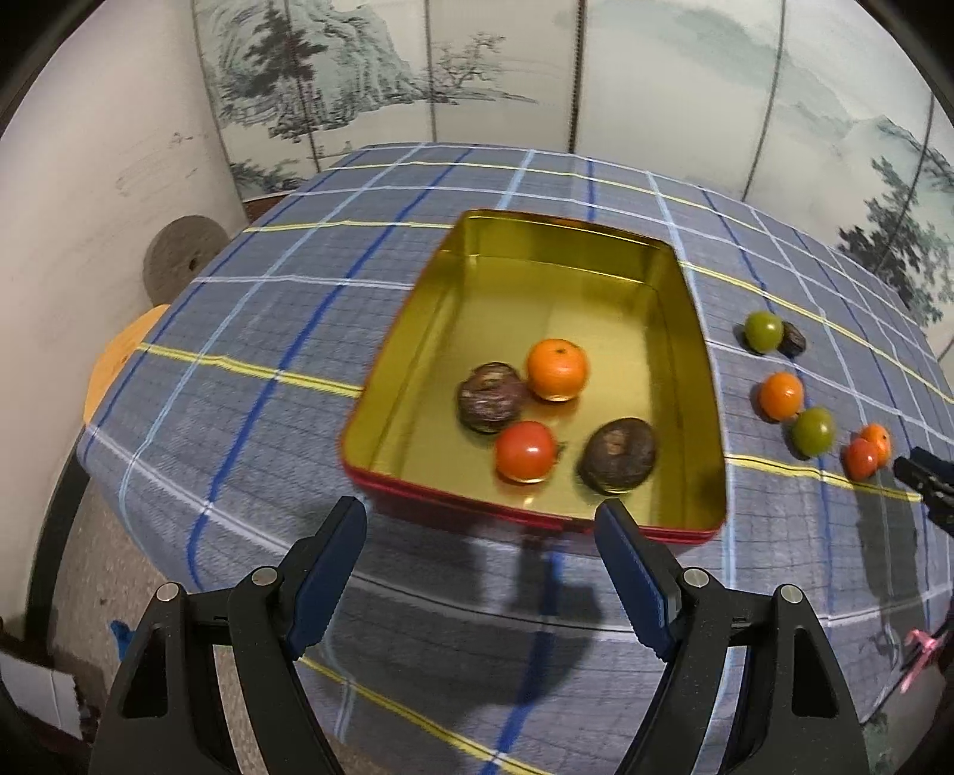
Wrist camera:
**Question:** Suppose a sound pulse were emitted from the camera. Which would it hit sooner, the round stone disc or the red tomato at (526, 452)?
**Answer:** the red tomato

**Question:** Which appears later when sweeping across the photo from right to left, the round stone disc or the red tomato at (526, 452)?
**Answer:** the round stone disc

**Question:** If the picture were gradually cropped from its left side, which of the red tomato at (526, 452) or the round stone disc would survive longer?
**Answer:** the red tomato

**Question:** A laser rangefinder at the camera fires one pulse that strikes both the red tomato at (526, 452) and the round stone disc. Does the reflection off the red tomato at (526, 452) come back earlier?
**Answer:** yes

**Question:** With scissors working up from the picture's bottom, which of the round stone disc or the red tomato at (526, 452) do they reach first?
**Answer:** the red tomato

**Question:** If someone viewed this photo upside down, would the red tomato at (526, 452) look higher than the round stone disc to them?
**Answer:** yes

